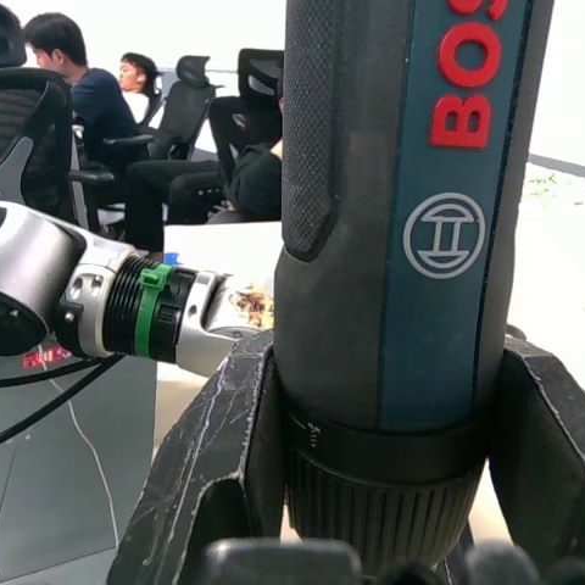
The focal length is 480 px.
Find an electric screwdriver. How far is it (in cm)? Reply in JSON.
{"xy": [402, 171], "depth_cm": 6.0}
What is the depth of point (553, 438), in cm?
6.4
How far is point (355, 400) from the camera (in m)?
0.069
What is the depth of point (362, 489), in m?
0.075
